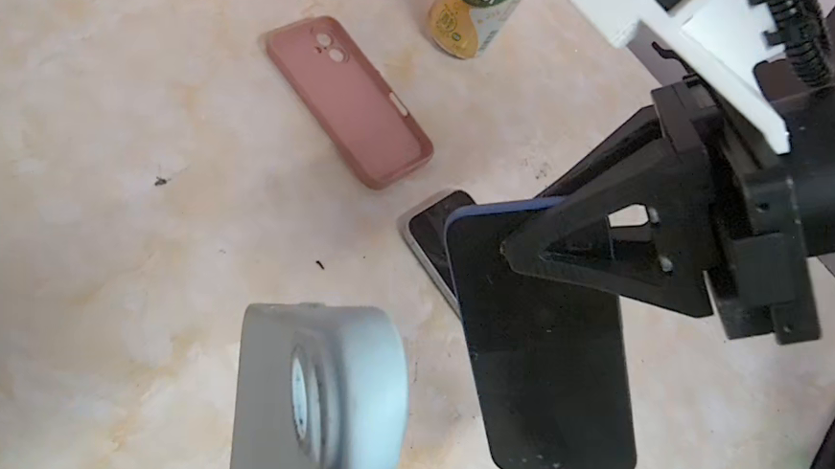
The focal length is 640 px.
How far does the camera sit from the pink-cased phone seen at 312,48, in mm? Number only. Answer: 538
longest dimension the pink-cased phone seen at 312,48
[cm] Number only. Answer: 15.4
